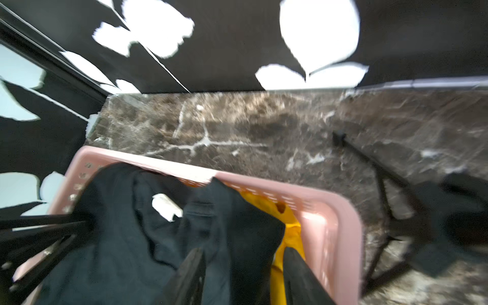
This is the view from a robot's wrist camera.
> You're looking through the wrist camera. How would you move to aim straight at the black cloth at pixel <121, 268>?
Move 126 millimetres to the left and 89 millimetres down.
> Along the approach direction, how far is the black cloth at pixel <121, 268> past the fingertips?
Roughly 46 millimetres ahead of the tips.
